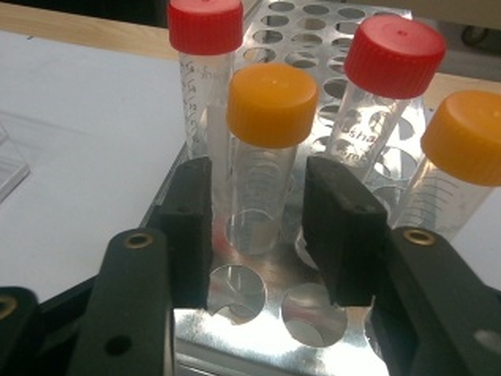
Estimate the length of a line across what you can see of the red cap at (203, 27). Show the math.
True span ≈ 2.0 cm
Edges: (169, 27), (242, 27)
Apparent span = 242 − 169 = 73 px
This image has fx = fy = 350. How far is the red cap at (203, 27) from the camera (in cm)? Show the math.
Depth = focal length × true span / apparent span = 350 × 2.0 / 73 = 9.6 cm
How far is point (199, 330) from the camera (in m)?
0.096
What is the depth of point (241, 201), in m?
0.098
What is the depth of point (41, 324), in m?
0.059
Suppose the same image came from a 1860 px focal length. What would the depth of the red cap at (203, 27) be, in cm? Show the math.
Depth = focal length × true span / apparent span = 1860 × 2.0 / 73 = 51.0 cm
